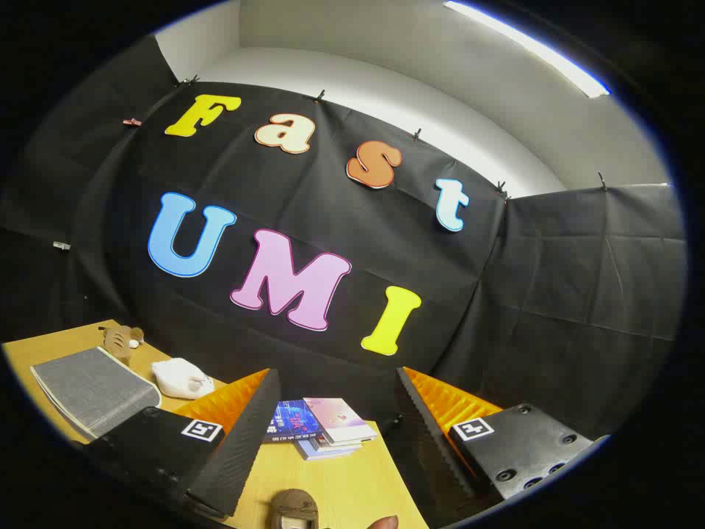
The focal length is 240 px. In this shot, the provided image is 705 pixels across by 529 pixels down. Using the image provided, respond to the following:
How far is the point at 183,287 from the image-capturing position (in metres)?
0.698

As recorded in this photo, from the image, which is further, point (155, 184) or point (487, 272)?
point (487, 272)

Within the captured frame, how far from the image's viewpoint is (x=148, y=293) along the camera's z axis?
26.04 inches

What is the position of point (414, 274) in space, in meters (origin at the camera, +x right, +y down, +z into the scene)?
(0.238, 0.042, 0.903)

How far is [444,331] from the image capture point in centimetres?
94.2

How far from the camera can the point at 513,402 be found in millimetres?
583

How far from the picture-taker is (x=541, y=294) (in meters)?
0.715

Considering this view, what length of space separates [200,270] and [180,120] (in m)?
0.806

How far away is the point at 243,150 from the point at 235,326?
2.432ft

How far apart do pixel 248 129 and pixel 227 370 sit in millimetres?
1073

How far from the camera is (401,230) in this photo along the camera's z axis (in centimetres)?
89.3

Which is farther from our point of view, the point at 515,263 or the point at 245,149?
the point at 515,263

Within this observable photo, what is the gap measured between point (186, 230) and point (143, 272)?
271mm

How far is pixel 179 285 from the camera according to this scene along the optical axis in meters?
0.694

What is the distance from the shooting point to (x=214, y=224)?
72.5cm

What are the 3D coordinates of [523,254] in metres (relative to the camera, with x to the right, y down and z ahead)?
(0.741, -0.058, 0.849)

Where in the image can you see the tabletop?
(346, 488)

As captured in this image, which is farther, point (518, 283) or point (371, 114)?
point (371, 114)
